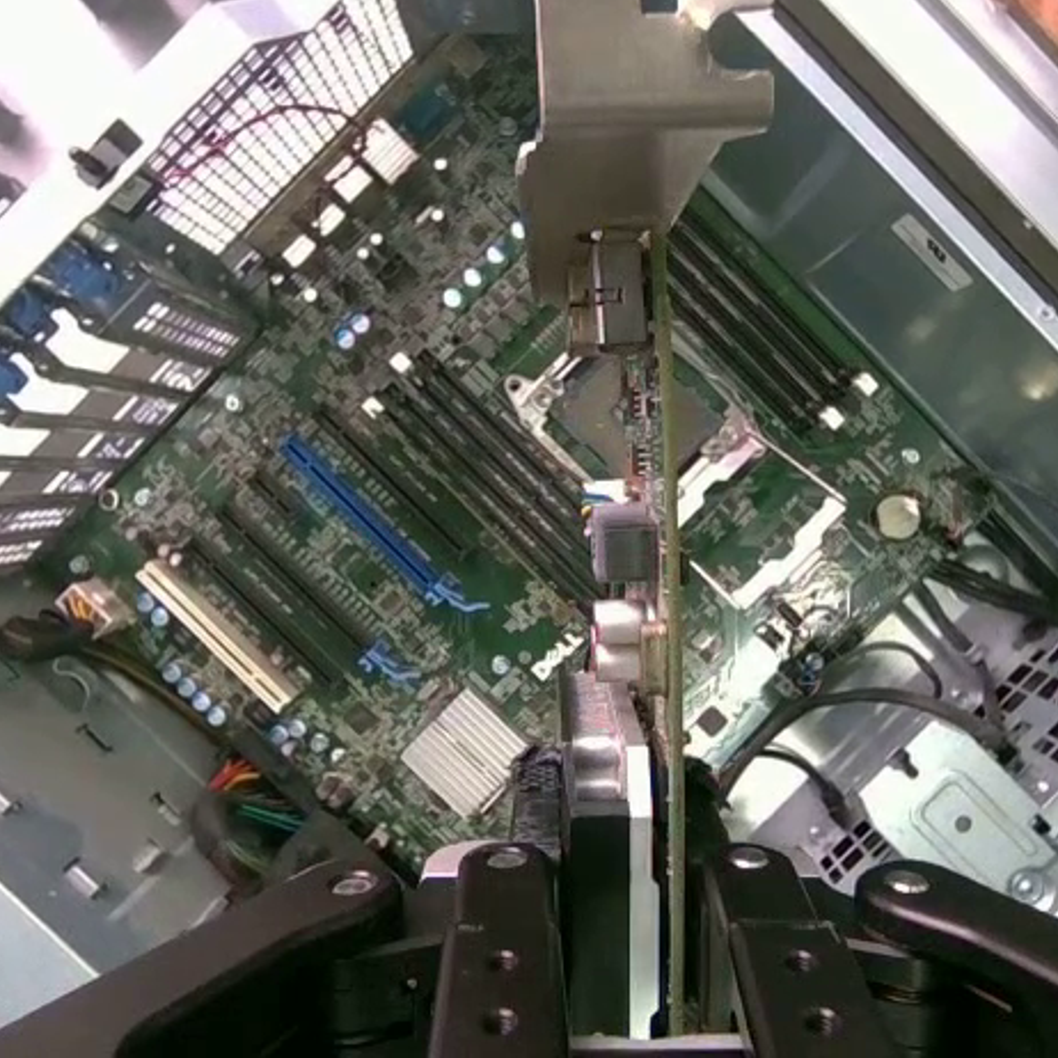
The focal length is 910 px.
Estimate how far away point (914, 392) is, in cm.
38.9
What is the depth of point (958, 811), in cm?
32.5
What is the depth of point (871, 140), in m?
0.247
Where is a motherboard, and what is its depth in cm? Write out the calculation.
Location: (346, 559)
Edge pixels: (256, 738), (747, 239)
Size in pixels = sqrt((747 - 256)^2 + (738 - 239)^2) = 700 px
Real size: about 30.8 cm
Distance from the camera = focal length * real size / size in pixels = 910 * 30.8 / 700 = 40.0 cm
